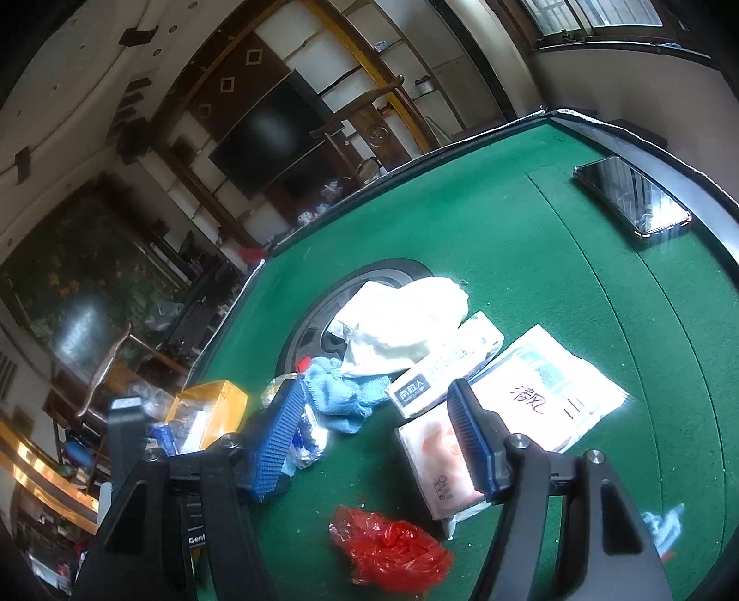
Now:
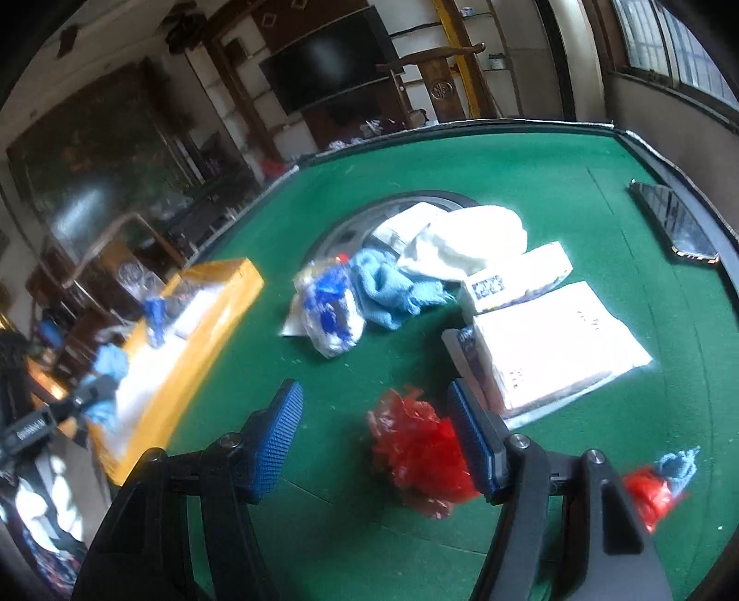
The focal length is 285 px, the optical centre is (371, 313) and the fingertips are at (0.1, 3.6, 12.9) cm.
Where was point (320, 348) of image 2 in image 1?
[294, 460]
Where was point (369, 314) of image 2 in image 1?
[328, 424]
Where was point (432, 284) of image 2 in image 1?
[379, 381]
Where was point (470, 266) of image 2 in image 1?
[411, 352]
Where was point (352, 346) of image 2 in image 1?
[319, 455]
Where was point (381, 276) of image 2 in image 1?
[327, 389]
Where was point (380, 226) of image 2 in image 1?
[333, 320]
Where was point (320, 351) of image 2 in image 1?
[295, 463]
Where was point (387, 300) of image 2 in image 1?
[336, 412]
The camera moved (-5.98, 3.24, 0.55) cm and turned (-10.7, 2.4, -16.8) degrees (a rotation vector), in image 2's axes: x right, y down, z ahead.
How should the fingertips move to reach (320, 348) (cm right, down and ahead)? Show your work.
In image 1: (294, 460)
Lens distortion: too large to triangulate
Depth by eye ≈ 21.9 cm
Right of the camera = (x - centre x) · depth / focal length = (320 - 371) · 21.9 / 285 = -3.9 cm
Down from the camera = (y - centre y) · depth / focal length = (348 - 313) · 21.9 / 285 = 2.7 cm
From the fingertips = (right, down, depth) - fingertips = (-3.9, 2.7, 21.9) - (0.1, 3.6, 12.9) = (-4.0, -0.9, 9.0) cm
Would closing now pinch that exact spot? no
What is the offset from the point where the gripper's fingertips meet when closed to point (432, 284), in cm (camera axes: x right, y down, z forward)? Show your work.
In image 1: (379, 381)
Lens distortion: small
With the camera's turn undone = (379, 381) rotated by (10.7, -2.4, 16.8) degrees = (355, 325)
Shift in x = 355 - 432 = -77 px
Pixels from centre = 355 - 371 = -16 px
Depth = (focal length · move right - pixels from centre · move ahead) / shift = (285 · (-5.98) - (-16) · 0.55) / (-77) = (-1704.3 - (-8.8)) / (-77) = -1695.5 / (-77) = 22.0 cm
Right of the camera = (x - centre x) · depth / focal length = (432 - 371) · 22.0 / 285 = 4.7 cm
Down from the camera = (y - centre y) · depth / focal length = (284 - 313) · 22.0 / 285 = -2.2 cm
From the fingertips = (right, down, depth) - fingertips = (4.7, -2.2, 22.0) - (0.1, 3.6, 12.9) = (4.6, -5.8, 9.1) cm
Would closing now pinch that exact spot? no
